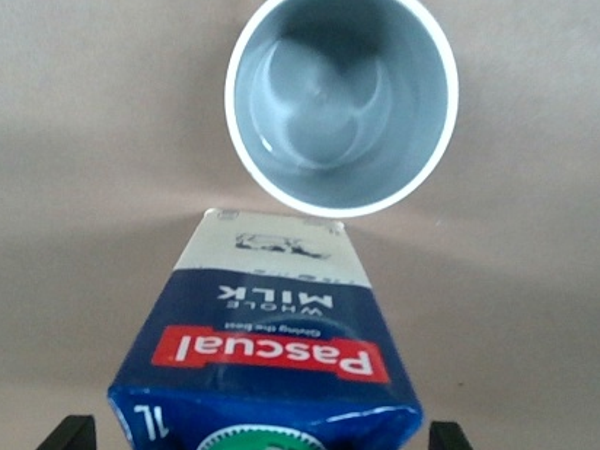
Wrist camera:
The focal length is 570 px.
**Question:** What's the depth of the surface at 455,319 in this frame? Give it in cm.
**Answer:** 32.0 cm

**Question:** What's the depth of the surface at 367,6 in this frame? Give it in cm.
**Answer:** 21.6 cm

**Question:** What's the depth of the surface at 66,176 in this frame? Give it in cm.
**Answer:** 29.5 cm

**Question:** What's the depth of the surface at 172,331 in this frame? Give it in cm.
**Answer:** 15.1 cm

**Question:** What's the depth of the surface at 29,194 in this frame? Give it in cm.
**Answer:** 29.6 cm

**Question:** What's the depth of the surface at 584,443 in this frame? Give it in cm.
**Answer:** 34.2 cm

